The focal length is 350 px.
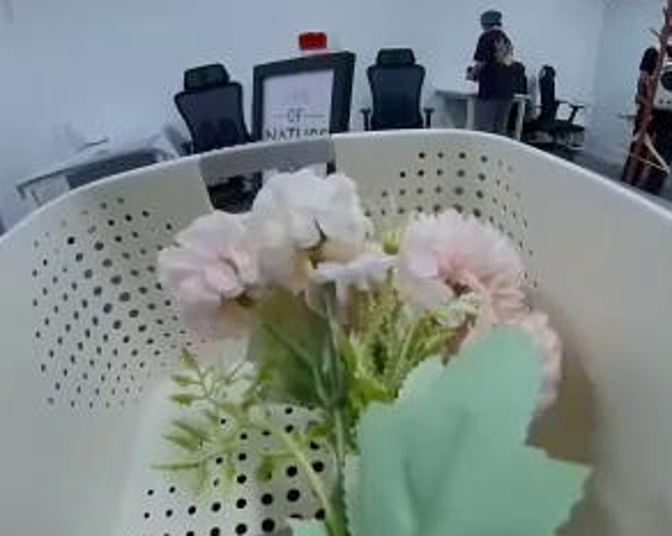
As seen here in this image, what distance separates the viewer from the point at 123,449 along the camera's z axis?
17.7 cm

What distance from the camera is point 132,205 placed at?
0.19 metres

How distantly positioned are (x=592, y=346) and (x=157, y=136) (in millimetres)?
2628

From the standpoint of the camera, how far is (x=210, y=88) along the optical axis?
2670 millimetres

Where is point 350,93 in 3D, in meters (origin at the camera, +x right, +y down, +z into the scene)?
(0.012, -0.179, 0.355)

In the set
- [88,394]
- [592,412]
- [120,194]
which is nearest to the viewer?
[592,412]

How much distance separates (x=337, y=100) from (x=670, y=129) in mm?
4320

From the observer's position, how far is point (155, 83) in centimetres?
285.1

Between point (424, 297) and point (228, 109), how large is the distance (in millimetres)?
3062

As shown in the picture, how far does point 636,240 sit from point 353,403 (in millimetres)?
106

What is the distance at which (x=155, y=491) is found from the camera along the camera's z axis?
162 mm

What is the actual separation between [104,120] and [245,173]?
11.375 ft

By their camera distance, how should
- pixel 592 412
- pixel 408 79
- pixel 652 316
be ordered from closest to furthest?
pixel 652 316 → pixel 592 412 → pixel 408 79

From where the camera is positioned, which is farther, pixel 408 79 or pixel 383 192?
pixel 408 79

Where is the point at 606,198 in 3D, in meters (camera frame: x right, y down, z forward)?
(0.092, -0.029, 0.101)

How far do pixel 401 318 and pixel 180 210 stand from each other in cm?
14.6

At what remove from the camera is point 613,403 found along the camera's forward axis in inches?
3.71

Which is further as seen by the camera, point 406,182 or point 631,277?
point 406,182

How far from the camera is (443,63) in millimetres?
3513

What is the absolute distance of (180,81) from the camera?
2.92 meters

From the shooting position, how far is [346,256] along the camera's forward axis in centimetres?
11.7

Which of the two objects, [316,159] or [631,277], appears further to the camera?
[316,159]

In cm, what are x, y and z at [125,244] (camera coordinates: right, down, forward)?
(-12.4, -1.7, 19.9)
